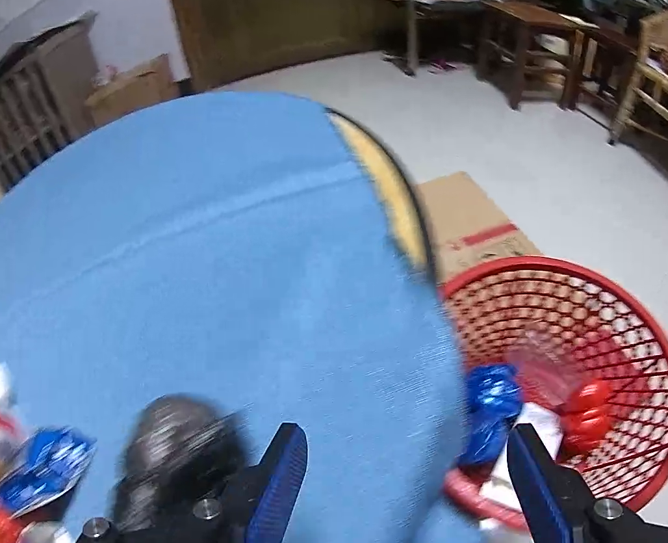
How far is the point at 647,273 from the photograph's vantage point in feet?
3.155

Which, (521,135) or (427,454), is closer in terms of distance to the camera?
(427,454)

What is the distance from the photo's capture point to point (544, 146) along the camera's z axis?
1457 mm

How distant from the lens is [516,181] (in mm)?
1315

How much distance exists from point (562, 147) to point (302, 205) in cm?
155.2

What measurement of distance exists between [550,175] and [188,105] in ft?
4.197

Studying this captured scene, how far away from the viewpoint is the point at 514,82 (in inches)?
62.67

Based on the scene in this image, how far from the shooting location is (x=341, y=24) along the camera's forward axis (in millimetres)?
2304

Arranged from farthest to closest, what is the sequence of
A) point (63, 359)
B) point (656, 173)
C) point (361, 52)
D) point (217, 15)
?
point (361, 52)
point (217, 15)
point (656, 173)
point (63, 359)

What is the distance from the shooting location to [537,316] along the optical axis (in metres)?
0.338

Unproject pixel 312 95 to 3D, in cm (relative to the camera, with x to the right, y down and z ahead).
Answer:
(-14.8, -95.8, 201.9)

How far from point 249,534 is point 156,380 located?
0.723 ft

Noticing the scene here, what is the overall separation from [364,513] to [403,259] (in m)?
0.175

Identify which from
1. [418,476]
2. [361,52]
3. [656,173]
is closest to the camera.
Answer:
[418,476]

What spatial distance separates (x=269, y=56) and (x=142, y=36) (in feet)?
2.869

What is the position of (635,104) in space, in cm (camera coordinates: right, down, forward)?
(125.4, -80.6, 126.7)

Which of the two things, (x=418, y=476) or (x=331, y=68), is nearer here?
(x=418, y=476)

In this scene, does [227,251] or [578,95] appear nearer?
[227,251]

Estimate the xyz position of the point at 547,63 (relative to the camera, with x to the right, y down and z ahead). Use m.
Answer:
(1.020, -1.123, 1.634)

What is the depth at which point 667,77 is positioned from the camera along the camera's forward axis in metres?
1.032

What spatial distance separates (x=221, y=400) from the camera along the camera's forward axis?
0.236 m

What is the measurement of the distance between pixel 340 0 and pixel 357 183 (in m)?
2.491

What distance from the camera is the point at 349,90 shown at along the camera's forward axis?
1996mm
